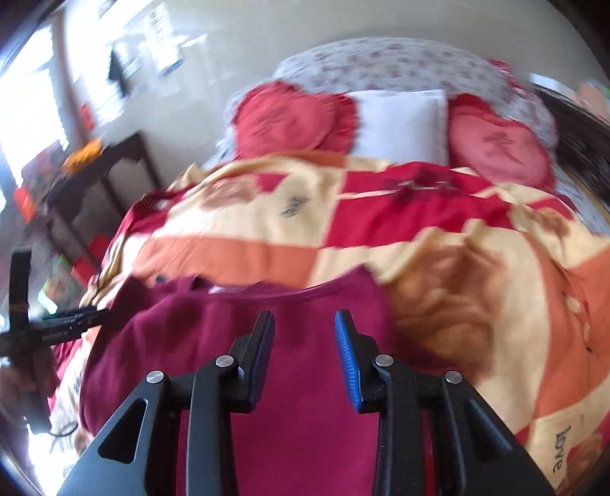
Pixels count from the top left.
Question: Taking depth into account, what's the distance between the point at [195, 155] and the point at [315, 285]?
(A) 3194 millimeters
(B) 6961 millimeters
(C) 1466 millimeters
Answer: C

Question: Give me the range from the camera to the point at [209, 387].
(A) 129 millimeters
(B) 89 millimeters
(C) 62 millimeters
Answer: C

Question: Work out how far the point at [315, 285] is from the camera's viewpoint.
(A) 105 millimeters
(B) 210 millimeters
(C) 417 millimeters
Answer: B

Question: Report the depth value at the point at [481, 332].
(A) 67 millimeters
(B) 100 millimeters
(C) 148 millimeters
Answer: C

